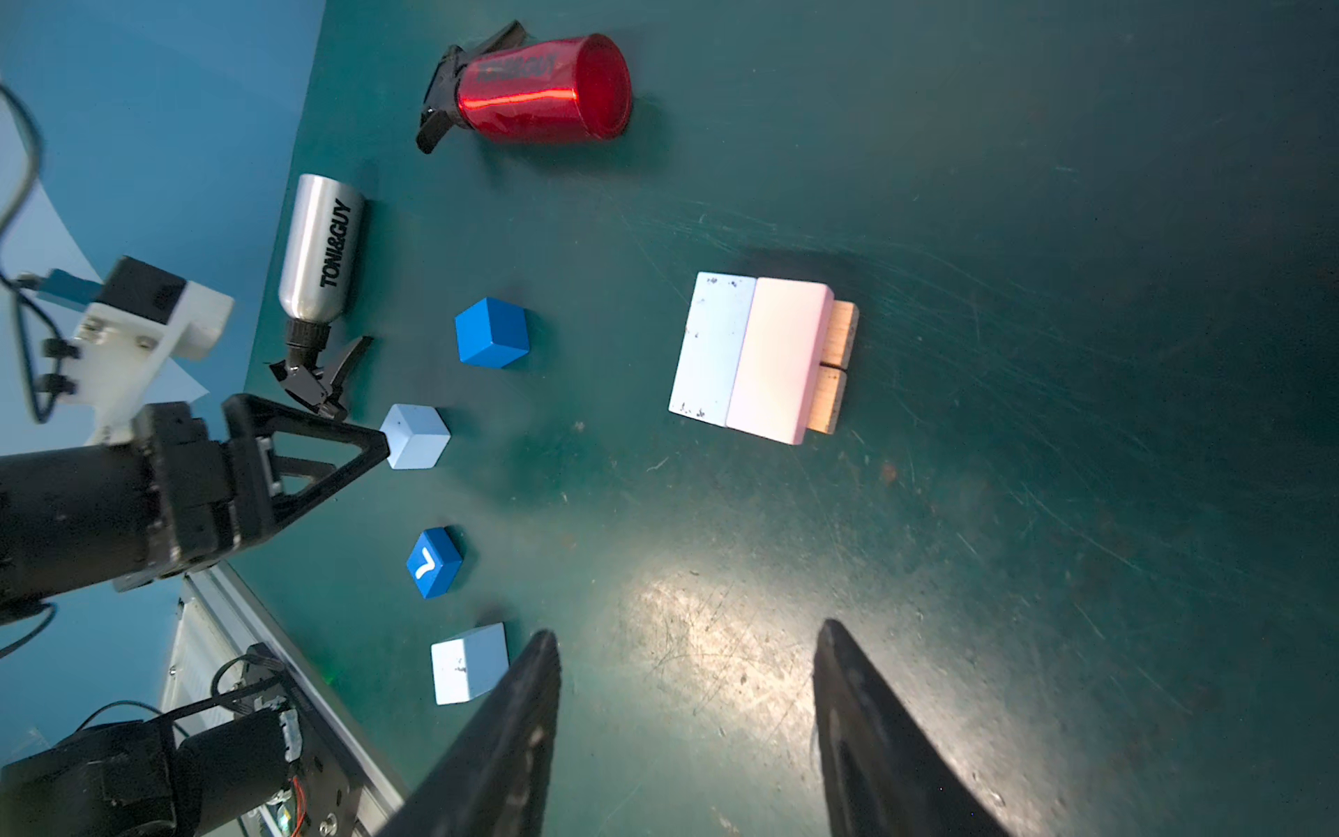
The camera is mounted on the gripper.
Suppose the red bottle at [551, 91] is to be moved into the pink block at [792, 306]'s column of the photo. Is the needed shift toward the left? No.
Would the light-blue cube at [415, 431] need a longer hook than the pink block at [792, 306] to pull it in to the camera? Yes.
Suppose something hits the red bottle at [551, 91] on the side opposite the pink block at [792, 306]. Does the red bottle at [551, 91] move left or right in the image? Right.
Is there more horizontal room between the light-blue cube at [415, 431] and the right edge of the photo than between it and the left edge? Yes.
